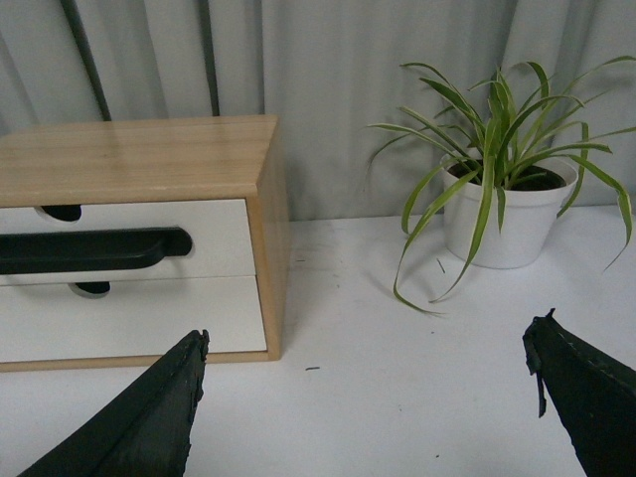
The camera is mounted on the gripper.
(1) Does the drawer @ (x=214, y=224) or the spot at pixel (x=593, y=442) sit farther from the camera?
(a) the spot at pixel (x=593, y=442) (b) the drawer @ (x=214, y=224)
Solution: b
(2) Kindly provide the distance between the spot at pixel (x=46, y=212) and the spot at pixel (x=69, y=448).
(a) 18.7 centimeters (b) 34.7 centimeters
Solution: b
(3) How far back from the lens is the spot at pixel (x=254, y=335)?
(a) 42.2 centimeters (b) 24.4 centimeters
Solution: a
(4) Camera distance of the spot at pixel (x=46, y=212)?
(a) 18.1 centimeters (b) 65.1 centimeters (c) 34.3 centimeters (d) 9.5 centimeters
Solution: c
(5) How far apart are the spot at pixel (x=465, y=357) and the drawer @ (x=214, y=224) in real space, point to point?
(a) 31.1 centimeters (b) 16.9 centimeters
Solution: a
